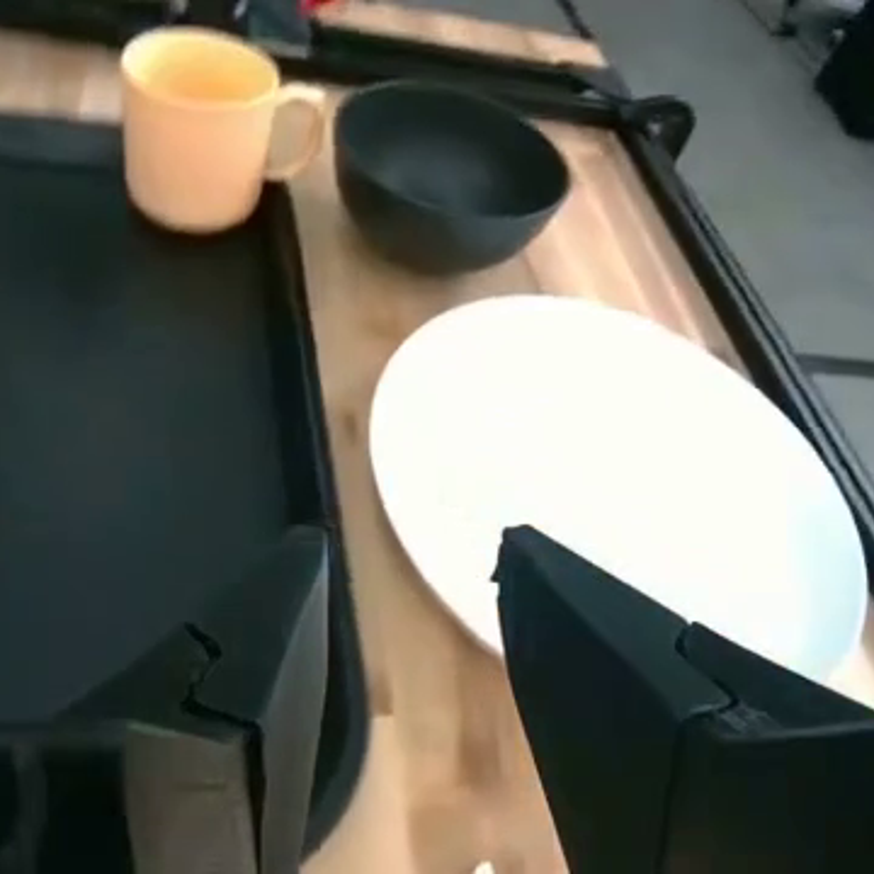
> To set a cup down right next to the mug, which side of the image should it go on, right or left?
left
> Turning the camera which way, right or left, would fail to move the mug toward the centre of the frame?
right
